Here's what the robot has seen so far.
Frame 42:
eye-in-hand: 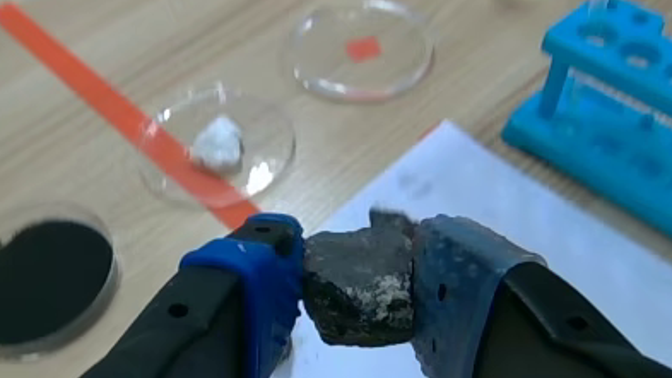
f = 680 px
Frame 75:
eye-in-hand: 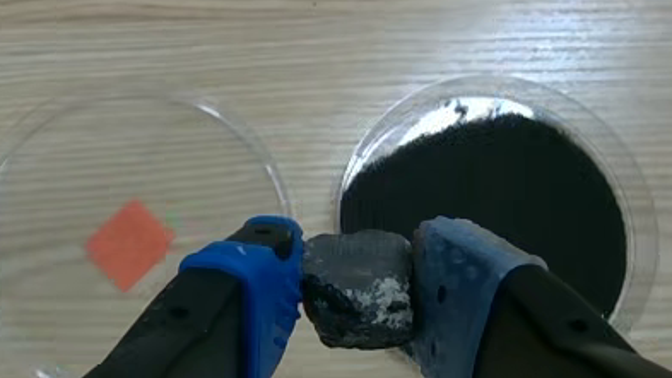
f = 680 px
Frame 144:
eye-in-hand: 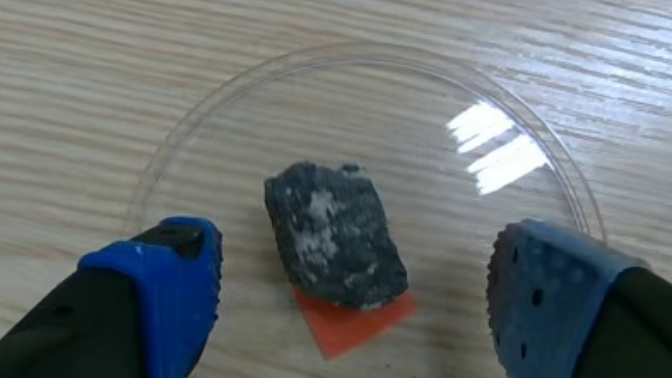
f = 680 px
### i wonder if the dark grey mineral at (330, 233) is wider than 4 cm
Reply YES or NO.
NO.

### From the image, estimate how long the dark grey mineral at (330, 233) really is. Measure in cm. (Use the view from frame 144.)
2.9

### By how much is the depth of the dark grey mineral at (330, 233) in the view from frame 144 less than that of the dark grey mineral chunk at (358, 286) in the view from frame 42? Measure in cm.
2.3

